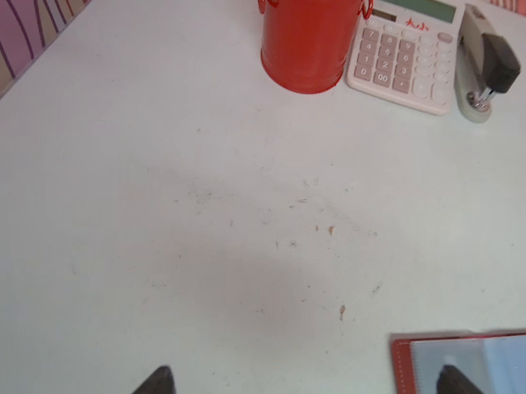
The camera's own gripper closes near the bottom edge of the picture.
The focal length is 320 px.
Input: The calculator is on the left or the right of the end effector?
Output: right
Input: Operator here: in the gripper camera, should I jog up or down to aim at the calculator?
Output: up
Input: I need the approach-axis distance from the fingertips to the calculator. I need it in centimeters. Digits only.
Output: 33
